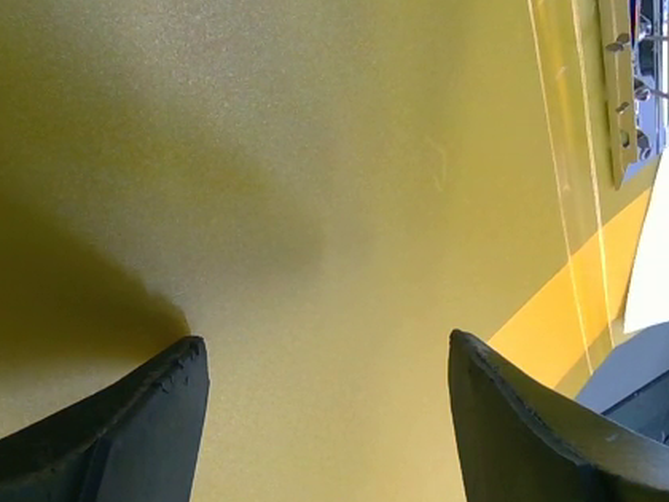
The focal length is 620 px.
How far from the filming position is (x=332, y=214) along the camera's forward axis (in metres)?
0.155

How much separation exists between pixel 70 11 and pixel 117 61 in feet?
0.035

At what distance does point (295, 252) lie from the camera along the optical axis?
0.504ft

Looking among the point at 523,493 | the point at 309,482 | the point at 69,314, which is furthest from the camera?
the point at 309,482

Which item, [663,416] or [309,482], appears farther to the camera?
[663,416]

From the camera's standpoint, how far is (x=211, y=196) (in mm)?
132

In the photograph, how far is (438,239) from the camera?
18.6cm

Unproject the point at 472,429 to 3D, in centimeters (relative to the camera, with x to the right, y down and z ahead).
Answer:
(2.7, 3.6, 12.3)

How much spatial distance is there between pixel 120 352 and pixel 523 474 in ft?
0.288

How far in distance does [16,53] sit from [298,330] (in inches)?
3.78

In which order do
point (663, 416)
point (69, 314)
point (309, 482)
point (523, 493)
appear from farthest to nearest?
point (663, 416)
point (309, 482)
point (69, 314)
point (523, 493)

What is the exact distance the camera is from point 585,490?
69 millimetres

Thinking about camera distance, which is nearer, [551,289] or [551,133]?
[551,133]

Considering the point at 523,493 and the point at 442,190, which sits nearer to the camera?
the point at 523,493

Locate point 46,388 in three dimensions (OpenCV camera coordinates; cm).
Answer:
(-6.0, 2.9, 12.8)

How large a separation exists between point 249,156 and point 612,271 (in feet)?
0.645

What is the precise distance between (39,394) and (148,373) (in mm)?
32

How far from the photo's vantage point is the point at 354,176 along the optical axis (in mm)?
154

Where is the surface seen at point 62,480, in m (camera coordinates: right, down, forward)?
(-0.031, 0.026, 0.070)

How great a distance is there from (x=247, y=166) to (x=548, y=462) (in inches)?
3.32

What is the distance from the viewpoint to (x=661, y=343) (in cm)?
35.8

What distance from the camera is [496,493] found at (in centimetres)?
10.6

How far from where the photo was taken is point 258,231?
144 mm
